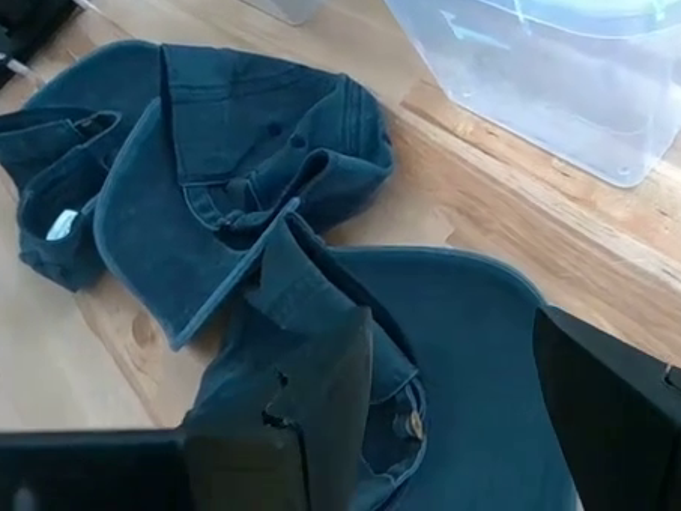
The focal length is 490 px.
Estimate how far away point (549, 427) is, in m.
0.223
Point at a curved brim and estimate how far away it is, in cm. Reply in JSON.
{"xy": [460, 301], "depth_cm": 24.9}
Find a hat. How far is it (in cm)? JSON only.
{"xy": [163, 148], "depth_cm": 34.2}
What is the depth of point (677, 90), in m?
0.275
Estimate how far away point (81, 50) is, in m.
0.547
